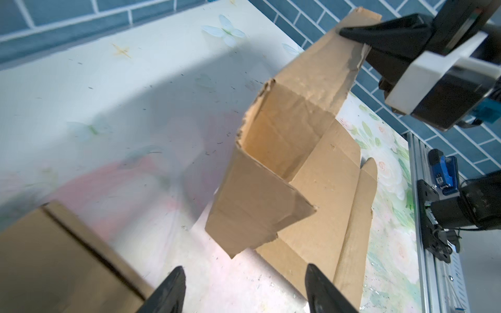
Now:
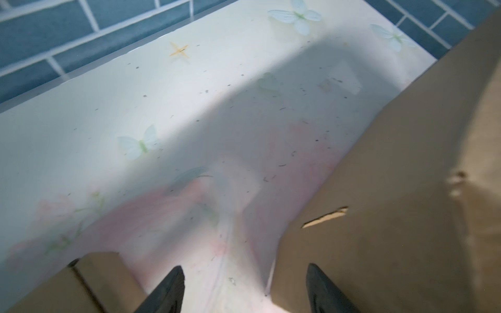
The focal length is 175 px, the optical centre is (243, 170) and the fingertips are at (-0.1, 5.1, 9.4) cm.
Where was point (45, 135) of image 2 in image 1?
out of view
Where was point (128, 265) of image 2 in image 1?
[88, 224]
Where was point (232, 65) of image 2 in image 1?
[171, 66]
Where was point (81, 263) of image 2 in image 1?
[51, 205]
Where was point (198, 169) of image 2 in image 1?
[148, 147]
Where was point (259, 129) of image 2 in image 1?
[199, 116]
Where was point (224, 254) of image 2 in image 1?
[176, 210]
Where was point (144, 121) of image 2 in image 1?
[91, 109]
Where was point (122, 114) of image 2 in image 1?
[68, 103]
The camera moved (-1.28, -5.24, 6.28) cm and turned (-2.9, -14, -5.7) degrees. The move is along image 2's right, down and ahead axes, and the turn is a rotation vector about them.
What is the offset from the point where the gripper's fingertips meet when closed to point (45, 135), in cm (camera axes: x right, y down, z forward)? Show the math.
Match in image 1: out of view, so can't triangulate
Estimated depth ≈ 18.5 cm
Right of the camera = (x - centre x) · depth / focal length = (45 - 243) · 18.5 / 175 = -20.9 cm
Down from the camera = (y - centre y) · depth / focal length = (135 - 170) · 18.5 / 175 = -3.7 cm
From the fingertips = (right, down, depth) - fingertips = (-20.9, -3.7, 18.5) - (-0.1, 5.1, 9.4) = (-20.8, -8.8, 9.1) cm
Between the fingers? no
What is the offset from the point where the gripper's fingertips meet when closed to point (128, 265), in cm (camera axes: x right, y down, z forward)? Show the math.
Match in image 1: (88, 224)
Lens distortion: small
Corrected for the turn = (88, 224) rotated by (2.9, 14, 5.7) degrees = (150, 196)
Shift in y = 196 - 265 = -69 px
Pixels from centre = 196 - 170 = 26 px
Depth = (focal length · move down - pixels from centre · move ahead) / shift = (175 · (-5.24) - 26 · 6.28) / (-69) = (-917 - 163.28) / (-69) = -1080.28 / (-69) = 15.7 cm
Right of the camera ≈ -10.3 cm
Down from the camera ≈ 7.8 cm
From the fingertips = (right, down, depth) - fingertips = (-10.3, 7.8, 15.7) - (-0.1, 5.1, 9.4) = (-10.2, 2.7, 6.3) cm
Between the fingers? no
